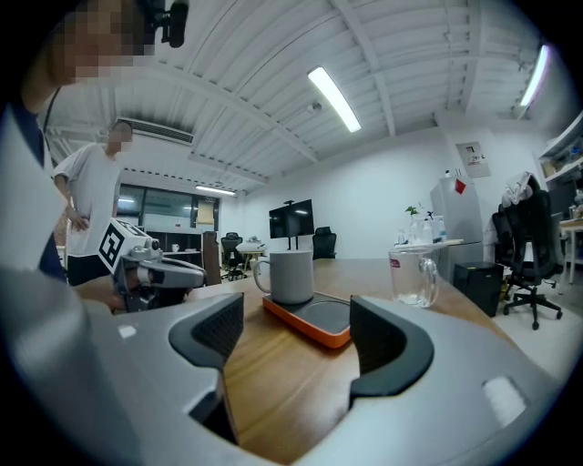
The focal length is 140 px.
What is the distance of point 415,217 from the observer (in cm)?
140.4

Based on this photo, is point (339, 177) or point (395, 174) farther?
point (339, 177)

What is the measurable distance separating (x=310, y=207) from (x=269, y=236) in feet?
5.791

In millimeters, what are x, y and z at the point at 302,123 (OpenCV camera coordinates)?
(174, -1927, 2120)

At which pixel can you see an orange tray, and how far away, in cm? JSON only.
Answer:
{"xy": [305, 325], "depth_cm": 15.7}

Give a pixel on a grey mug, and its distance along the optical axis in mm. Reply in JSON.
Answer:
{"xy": [291, 277], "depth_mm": 225}

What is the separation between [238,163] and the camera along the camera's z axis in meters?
3.230

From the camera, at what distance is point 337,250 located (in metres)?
2.690

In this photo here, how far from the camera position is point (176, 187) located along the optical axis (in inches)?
140.66

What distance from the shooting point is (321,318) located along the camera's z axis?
0.551 feet

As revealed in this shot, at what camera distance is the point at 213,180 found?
3.908 meters

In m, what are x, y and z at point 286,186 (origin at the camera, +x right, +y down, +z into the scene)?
(-0.187, -1.202, 3.681)

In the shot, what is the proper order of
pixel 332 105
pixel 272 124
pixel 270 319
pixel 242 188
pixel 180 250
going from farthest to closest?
pixel 242 188, pixel 272 124, pixel 180 250, pixel 332 105, pixel 270 319

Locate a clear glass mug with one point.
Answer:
[414,276]

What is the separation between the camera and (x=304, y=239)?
3090 mm

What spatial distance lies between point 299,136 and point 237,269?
11.087 ft

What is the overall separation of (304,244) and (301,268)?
287.3 centimetres

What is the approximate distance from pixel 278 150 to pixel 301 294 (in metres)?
3.290

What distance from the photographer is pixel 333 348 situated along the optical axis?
0.404 feet

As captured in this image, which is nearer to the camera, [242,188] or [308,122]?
[308,122]
